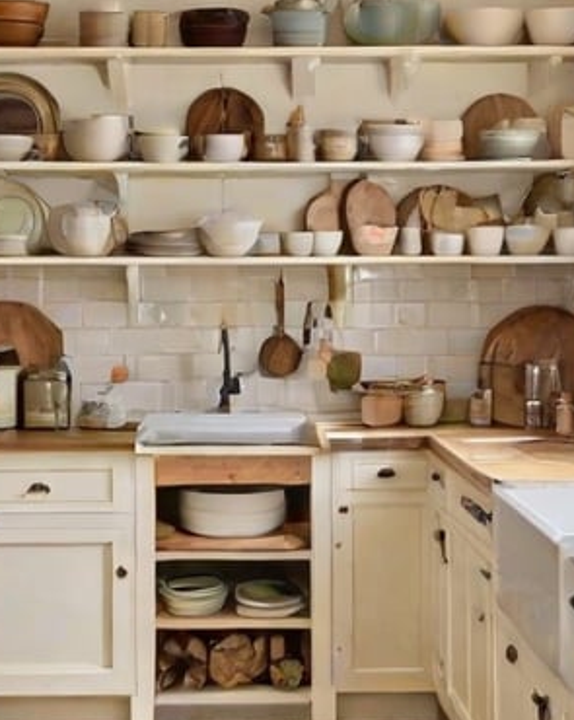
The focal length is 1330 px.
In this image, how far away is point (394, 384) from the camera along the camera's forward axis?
467cm

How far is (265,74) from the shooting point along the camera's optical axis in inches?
190

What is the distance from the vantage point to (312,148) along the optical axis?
4.63m

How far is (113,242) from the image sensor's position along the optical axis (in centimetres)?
461

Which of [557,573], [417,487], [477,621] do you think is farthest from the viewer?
[417,487]

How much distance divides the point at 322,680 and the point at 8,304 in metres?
1.73

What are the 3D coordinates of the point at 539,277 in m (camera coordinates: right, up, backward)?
(0.91, 0.30, -4.89)

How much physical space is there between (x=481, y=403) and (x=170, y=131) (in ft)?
4.62

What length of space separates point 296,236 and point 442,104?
80 centimetres

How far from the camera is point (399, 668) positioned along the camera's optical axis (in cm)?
433

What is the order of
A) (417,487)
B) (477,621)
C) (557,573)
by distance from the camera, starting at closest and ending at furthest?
(557,573)
(477,621)
(417,487)

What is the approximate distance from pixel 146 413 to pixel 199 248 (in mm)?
633

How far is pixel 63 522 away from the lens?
4.24m

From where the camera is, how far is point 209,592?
435 cm

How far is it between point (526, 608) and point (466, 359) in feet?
6.56

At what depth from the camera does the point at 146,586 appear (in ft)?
13.9

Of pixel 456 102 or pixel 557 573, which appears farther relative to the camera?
pixel 456 102

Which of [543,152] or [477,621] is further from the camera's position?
[543,152]

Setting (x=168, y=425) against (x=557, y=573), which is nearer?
(x=557, y=573)

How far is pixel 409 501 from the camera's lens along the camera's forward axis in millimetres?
4305

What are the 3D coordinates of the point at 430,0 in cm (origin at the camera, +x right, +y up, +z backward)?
(49, 123, -466)

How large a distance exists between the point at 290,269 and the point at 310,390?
1.45 ft

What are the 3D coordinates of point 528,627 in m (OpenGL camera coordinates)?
(0.53, -0.59, -2.95)
